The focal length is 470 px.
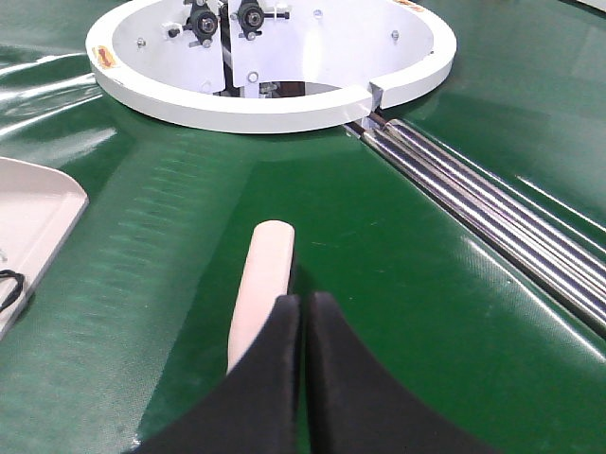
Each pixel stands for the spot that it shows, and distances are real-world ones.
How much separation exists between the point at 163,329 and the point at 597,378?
0.36m

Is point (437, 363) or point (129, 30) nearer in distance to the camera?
point (437, 363)

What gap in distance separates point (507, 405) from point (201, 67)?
922 millimetres

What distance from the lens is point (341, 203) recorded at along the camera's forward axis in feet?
1.77

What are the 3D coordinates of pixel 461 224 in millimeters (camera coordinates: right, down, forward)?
(176, 14, 518)

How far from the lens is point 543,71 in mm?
845

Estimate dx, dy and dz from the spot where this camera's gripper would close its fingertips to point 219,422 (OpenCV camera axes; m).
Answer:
(-0.012, -0.001, -0.055)

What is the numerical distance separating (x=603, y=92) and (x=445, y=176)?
0.41 metres

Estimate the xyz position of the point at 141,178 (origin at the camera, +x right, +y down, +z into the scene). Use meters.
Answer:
(-0.189, -0.040, 0.557)

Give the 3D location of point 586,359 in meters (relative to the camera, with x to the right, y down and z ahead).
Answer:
(0.237, 0.123, 0.393)

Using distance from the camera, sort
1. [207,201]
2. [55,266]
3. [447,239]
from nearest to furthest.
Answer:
1. [55,266]
2. [447,239]
3. [207,201]

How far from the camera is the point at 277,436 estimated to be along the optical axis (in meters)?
0.06

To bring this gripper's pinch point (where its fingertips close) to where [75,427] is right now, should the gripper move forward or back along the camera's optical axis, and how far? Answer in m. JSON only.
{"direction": "forward", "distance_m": 0.219}

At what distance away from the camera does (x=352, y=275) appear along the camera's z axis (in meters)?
0.46

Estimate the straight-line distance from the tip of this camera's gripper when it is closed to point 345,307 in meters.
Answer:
0.32

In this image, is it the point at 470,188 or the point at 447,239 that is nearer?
the point at 447,239

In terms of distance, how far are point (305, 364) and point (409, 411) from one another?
52mm

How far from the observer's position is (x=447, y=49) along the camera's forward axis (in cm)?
79.5

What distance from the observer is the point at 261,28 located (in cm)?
108.2

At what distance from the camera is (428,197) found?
0.55 meters

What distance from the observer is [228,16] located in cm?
104.2

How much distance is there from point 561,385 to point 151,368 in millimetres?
327

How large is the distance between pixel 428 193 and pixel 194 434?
0.53m

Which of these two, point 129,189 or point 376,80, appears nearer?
point 129,189

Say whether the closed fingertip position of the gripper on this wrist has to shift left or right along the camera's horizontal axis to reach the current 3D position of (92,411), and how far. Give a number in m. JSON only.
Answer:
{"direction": "left", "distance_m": 0.154}

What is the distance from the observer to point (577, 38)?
98.3 cm

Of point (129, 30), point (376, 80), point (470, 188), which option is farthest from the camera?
point (129, 30)
